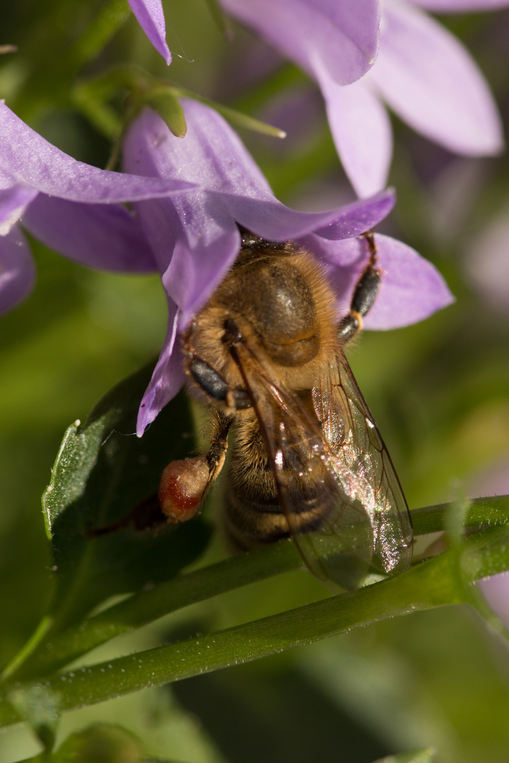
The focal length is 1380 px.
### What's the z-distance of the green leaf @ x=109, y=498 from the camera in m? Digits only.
0.043

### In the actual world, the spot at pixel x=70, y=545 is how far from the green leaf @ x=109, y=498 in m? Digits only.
0.002

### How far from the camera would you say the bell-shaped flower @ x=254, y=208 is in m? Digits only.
0.042

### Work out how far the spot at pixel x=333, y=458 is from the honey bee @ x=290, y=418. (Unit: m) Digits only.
0.002

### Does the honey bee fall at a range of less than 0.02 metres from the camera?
no

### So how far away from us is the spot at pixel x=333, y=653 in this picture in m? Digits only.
0.059

